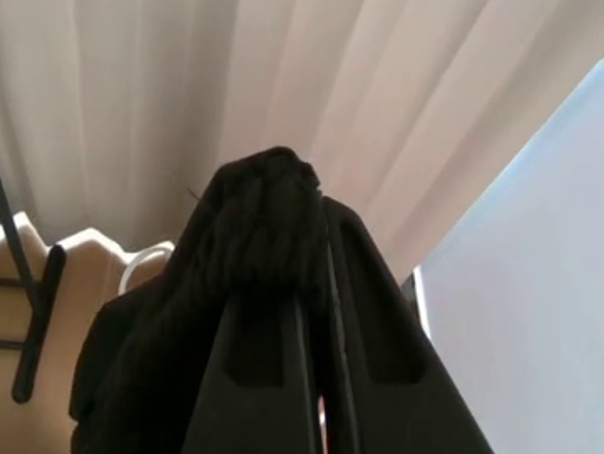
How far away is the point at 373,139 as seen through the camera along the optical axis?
113.7 centimetres

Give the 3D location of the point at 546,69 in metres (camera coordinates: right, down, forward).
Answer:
(0.422, -0.273, 0.985)

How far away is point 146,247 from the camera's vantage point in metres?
1.461

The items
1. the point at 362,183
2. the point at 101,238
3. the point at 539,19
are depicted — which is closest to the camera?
the point at 539,19

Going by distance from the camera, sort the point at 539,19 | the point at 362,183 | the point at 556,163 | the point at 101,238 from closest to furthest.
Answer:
1. the point at 539,19
2. the point at 556,163
3. the point at 362,183
4. the point at 101,238

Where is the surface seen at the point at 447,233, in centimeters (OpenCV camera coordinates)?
(35.4, 1.6, 137.3)

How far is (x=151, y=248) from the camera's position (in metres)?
1.482

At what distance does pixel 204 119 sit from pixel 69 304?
638 millimetres

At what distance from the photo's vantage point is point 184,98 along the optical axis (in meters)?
1.035

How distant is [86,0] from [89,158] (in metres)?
0.423

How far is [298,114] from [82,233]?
2.420ft

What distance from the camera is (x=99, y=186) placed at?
1280mm

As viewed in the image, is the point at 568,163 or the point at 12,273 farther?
the point at 12,273

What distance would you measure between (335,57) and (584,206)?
496 millimetres

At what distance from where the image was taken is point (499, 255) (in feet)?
3.915

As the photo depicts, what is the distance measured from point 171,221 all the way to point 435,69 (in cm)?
75.0

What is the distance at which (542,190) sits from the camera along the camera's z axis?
1.083m

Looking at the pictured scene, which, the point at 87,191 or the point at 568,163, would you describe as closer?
the point at 568,163

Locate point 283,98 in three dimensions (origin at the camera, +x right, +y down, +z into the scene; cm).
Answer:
(-3.5, -24.1, 103.2)

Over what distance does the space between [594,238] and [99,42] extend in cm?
89.7

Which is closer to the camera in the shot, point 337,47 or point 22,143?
point 337,47

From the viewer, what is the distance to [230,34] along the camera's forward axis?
88.9 cm

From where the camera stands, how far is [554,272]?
3.358 ft
